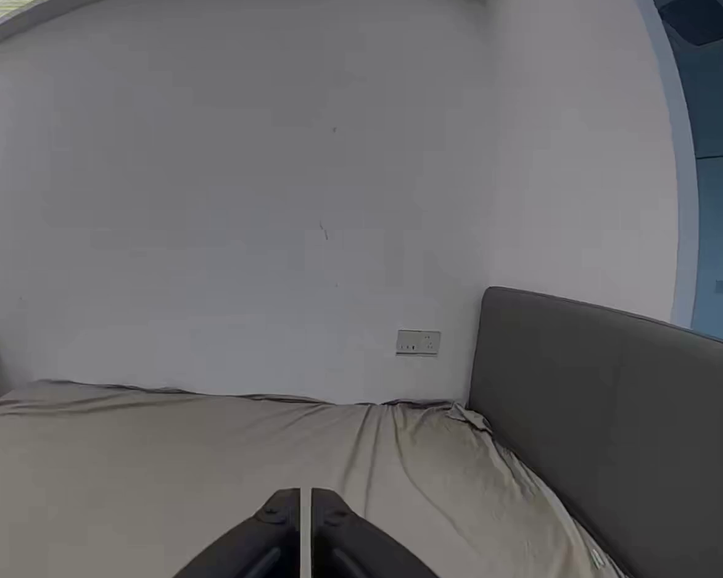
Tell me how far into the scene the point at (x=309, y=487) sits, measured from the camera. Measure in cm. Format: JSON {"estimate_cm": 75.6}
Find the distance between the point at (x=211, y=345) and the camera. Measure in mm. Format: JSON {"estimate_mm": 1241}
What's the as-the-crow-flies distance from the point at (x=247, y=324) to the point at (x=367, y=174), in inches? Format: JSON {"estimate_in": 28.5}
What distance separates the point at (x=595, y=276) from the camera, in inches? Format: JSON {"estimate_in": 33.4}
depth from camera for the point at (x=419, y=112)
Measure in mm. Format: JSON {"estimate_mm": 1299}
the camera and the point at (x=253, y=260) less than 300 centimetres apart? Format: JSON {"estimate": true}
